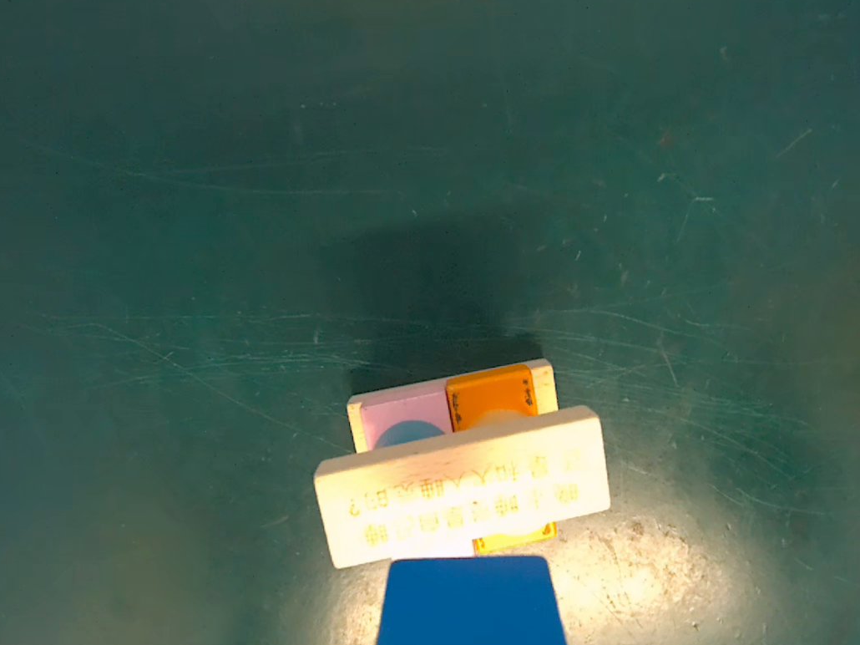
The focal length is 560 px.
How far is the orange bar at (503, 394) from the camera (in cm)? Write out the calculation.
Physical span ≈ 3.1 cm
Edge pixels: (448, 405), (536, 388)
Span in the image = √((536 - 448)² + (405 - 388)²) = 90 px
Distance from the camera = focal length × physical span / span in the image = 560 × 3.1 / 90 = 19.3 cm
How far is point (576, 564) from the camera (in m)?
0.236
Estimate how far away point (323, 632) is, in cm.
23.9
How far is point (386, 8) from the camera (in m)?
0.192
